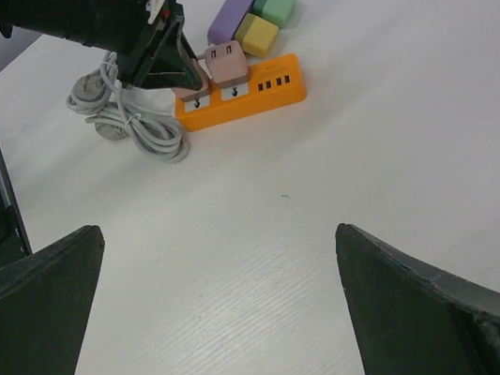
In the wrist camera image, which vertical direction is the orange socket strip from the teal plug? Reply with down or up.
Options: up | down
down

Could you check whether the gripper is right or left of the teal plug in this image?
Options: left | right
left

Which lateral direction decreases the gripper's distance from the orange socket strip?
Options: left | right
right

